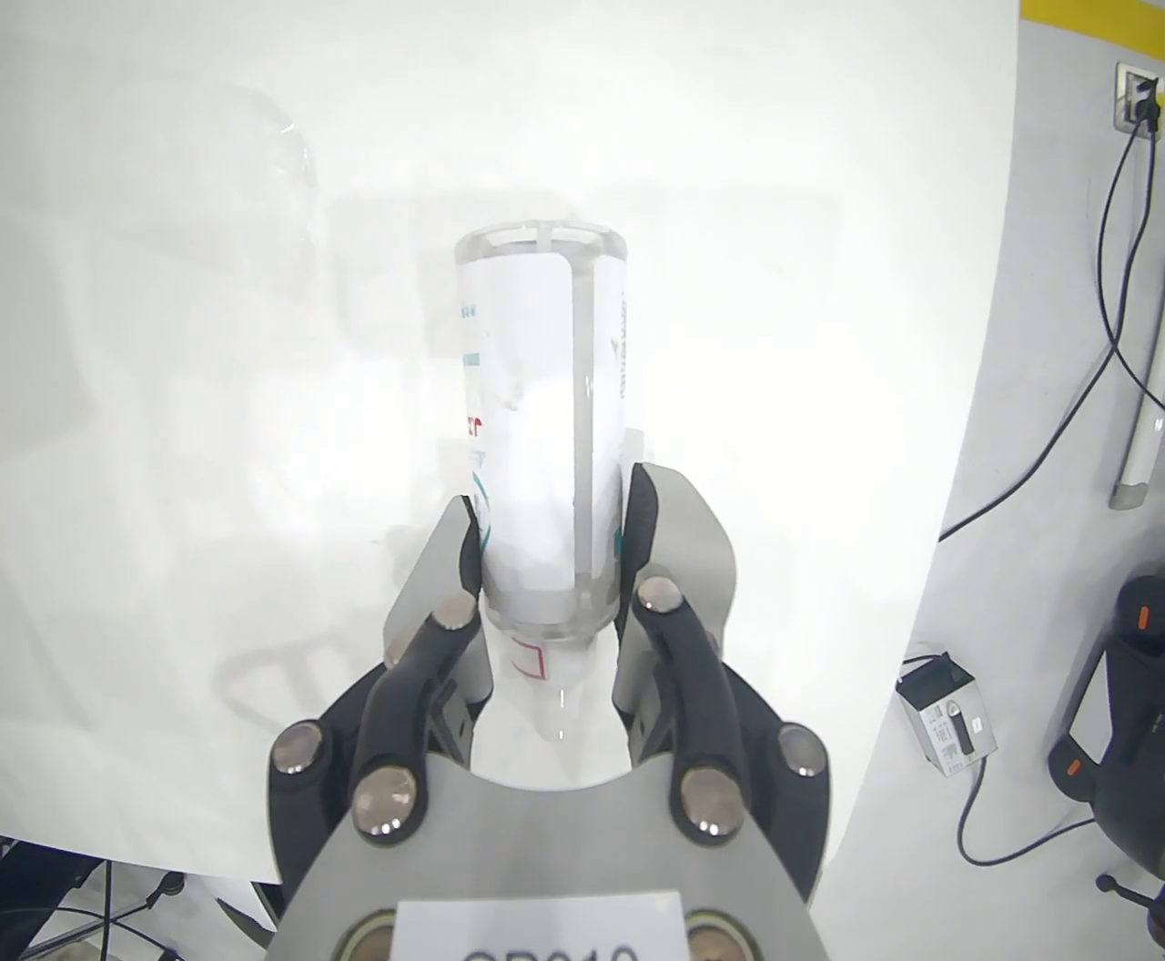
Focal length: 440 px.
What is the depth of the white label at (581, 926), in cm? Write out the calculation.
Physical span ≈ 3.2 cm
Opposite edges: (395, 926), (684, 926)
Apparent span = 684 - 395 = 289 px
Depth = focal length · physical span / apparent span = 440 · 3.2 / 289 = 4.9 cm
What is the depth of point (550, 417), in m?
0.093
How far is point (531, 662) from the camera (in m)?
0.115
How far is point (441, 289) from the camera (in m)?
0.124
